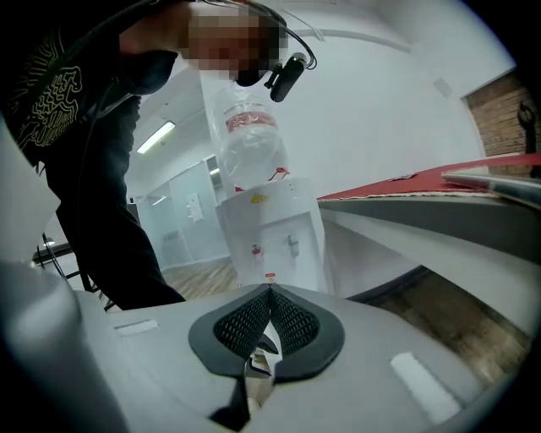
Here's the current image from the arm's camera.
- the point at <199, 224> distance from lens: 289.3cm
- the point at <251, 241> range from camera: 36.8cm
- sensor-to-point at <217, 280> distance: 189.5cm
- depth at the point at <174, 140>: 253.7cm
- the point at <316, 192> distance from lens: 64.1cm
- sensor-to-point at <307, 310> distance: 6.5cm
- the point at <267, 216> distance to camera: 35.0cm
